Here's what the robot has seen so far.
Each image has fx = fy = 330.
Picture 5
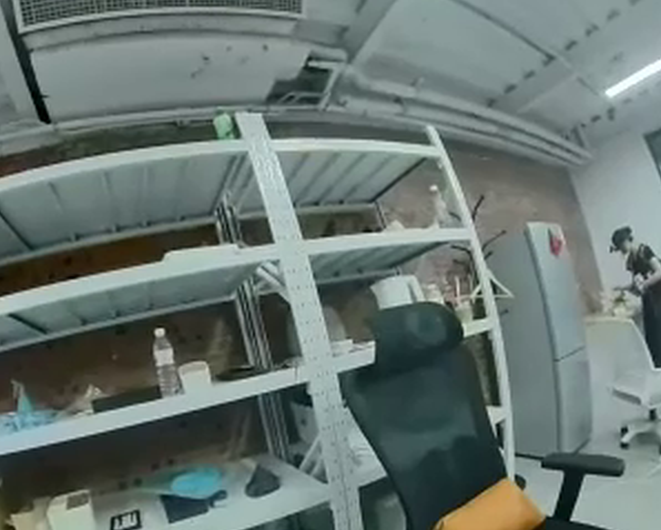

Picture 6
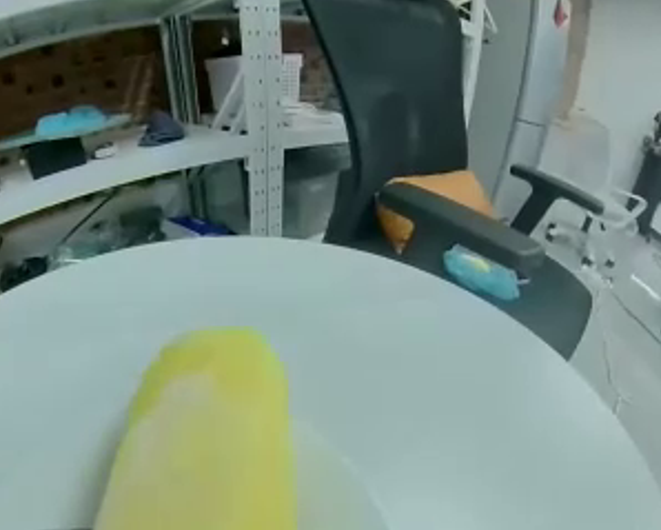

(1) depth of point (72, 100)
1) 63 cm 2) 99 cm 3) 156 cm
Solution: 2
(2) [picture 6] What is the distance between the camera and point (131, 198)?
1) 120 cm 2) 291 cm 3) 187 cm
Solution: 1
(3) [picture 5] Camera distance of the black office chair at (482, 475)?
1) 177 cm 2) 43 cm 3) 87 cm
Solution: 3
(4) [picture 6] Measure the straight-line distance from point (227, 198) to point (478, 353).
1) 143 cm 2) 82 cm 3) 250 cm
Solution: 1
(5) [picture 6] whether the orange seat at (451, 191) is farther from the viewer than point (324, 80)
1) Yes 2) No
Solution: 2
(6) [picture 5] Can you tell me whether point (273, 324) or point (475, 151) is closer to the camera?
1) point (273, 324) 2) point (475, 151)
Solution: 1
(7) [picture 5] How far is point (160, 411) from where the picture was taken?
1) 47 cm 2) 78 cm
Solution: 2
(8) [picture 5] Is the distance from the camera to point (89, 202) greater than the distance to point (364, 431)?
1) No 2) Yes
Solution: 2
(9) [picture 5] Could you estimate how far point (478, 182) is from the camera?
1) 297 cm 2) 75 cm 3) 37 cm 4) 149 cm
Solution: 1
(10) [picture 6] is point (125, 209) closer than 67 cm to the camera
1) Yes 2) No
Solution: 2
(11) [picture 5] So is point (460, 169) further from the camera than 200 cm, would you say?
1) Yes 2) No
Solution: 1
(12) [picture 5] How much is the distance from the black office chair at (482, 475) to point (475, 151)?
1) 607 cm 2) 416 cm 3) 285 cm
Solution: 3
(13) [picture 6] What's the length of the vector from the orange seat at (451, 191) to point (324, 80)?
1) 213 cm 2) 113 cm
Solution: 2
